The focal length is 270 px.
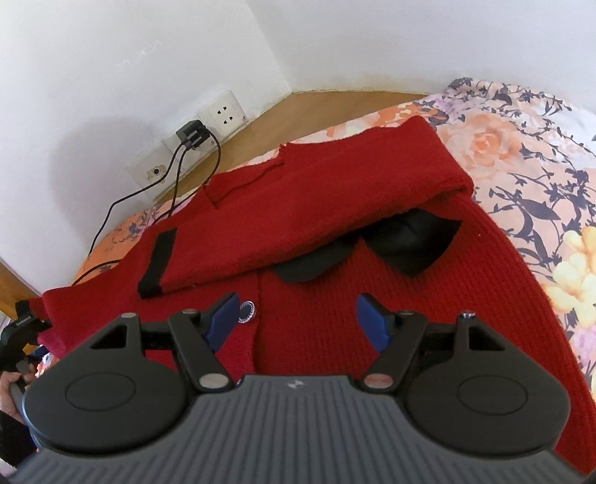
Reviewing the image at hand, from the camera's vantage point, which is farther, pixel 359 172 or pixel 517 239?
pixel 359 172

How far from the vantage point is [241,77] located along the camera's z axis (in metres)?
0.540

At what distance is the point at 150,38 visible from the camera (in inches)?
14.82

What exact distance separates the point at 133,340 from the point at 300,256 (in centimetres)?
18.7

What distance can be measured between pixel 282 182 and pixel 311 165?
0.038 metres

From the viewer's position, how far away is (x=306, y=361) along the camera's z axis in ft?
0.606

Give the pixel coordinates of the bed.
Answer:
(540,156)

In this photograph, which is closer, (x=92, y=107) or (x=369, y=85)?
(x=92, y=107)

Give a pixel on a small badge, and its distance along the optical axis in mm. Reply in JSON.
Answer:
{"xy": [248, 310], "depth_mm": 232}

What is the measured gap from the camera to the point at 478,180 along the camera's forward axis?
23.5cm

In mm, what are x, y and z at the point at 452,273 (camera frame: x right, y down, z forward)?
(112, 28, 178)

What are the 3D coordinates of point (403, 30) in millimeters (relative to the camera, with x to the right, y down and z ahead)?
(168, -322, 327)

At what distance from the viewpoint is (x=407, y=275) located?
0.610 feet

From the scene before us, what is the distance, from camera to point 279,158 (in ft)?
1.243

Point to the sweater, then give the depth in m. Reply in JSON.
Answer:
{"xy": [335, 231], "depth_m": 0.233}

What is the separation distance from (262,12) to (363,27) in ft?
0.821

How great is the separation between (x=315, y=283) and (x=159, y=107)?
0.462 m

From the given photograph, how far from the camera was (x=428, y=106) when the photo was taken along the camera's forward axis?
349mm

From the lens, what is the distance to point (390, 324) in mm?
93

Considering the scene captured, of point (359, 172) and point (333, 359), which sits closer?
point (333, 359)
